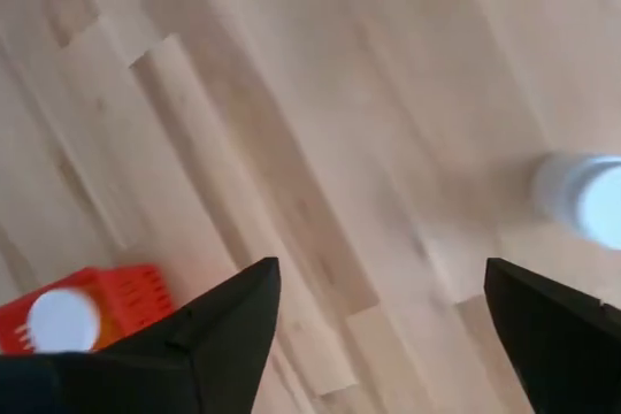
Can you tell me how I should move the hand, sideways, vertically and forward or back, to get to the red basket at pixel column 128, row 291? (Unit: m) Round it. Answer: Left by 0.16 metres; down by 0.09 metres; forward by 0.12 metres.
